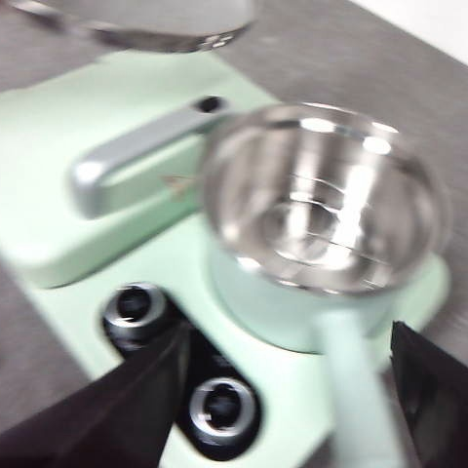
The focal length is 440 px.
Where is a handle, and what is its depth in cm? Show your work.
Position in the image: (107, 158)
Edge pixels: (74, 199), (204, 98)
Span in the image = √((204 − 74)² + (199 − 98)²) = 165 px
True span ≈ 11.7 cm
Distance from the camera = focal length × true span ÷ span in the image = 440 × 11.7 ÷ 165 = 31.2 cm
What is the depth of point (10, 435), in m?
0.072
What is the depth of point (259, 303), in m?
0.260
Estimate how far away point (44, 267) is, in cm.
28.3
